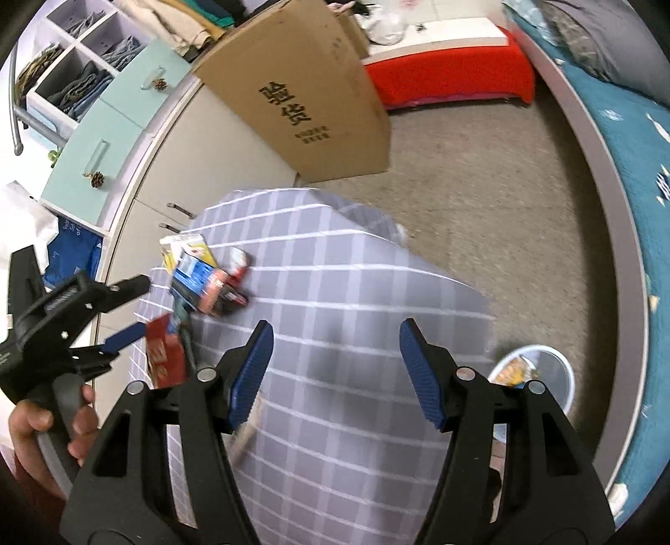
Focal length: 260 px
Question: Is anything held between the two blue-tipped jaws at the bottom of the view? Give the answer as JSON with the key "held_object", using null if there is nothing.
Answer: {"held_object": null}

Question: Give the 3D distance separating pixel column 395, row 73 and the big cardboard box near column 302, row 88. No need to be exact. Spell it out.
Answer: forty-nine centimetres

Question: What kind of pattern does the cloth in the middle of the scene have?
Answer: White checked lines on grey

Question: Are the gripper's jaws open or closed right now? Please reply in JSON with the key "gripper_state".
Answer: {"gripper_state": "open"}

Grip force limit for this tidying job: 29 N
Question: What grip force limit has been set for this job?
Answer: 29 N

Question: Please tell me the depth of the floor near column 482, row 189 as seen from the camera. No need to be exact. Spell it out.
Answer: eighty-eight centimetres

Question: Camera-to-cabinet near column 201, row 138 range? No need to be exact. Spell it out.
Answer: seventy-six centimetres

